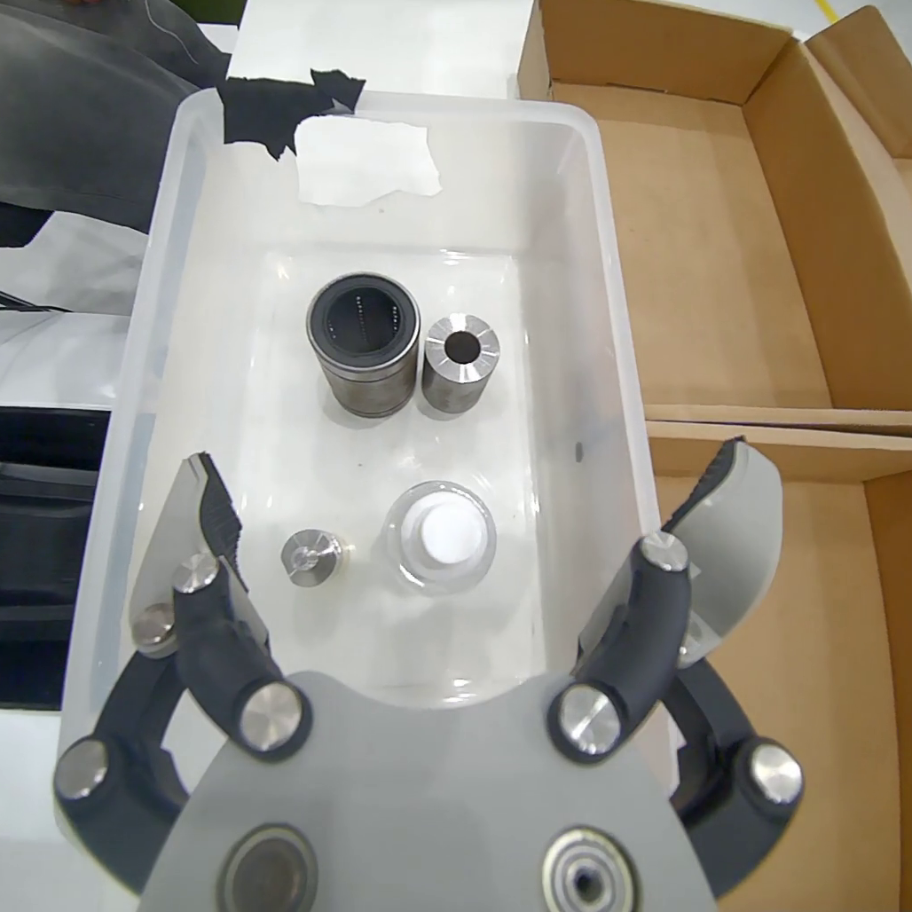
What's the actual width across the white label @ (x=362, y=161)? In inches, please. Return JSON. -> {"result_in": 1.7}
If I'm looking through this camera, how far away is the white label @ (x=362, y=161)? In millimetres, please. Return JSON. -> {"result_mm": 223}
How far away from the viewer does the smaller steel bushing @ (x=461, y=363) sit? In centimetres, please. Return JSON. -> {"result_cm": 22.4}
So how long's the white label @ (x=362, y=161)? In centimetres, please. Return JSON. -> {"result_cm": 7.1}
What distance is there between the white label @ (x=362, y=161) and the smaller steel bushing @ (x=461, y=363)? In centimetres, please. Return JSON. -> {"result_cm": 12.0}
